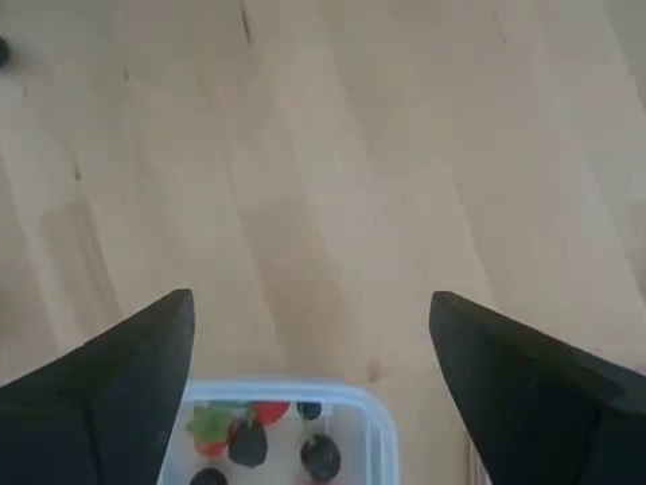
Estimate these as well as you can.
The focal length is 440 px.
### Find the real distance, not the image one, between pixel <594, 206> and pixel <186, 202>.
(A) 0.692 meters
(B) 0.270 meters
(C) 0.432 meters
(B)

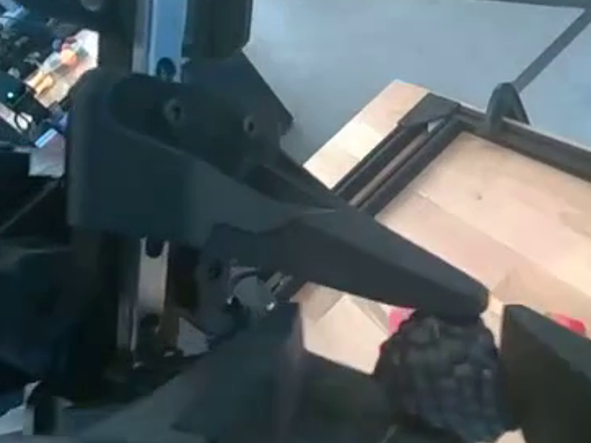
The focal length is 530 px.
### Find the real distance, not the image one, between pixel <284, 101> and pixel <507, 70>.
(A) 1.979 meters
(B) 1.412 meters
(B)

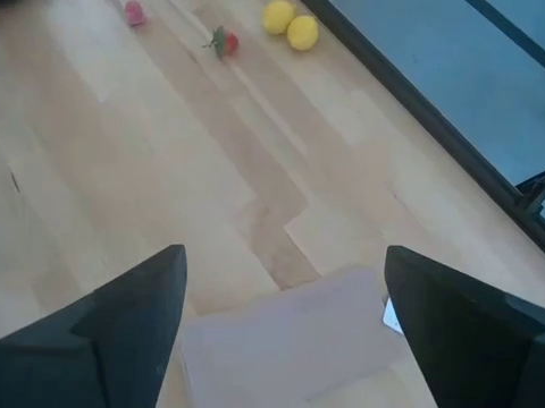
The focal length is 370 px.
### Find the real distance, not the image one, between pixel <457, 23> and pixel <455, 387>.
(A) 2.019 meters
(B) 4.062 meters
(A)

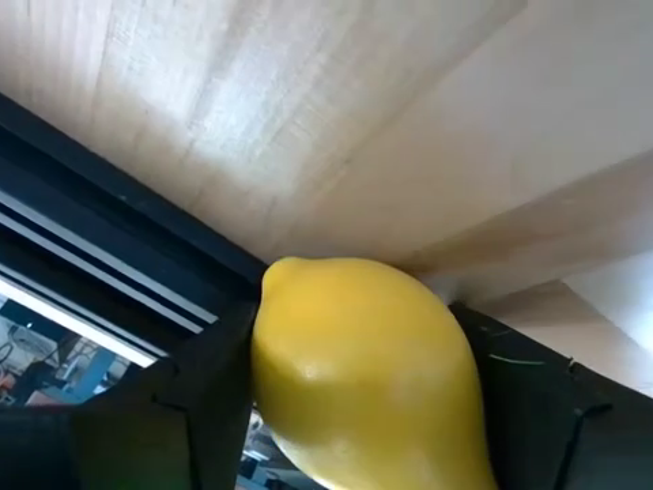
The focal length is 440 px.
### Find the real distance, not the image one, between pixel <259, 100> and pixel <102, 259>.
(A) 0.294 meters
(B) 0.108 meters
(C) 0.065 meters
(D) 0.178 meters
(C)

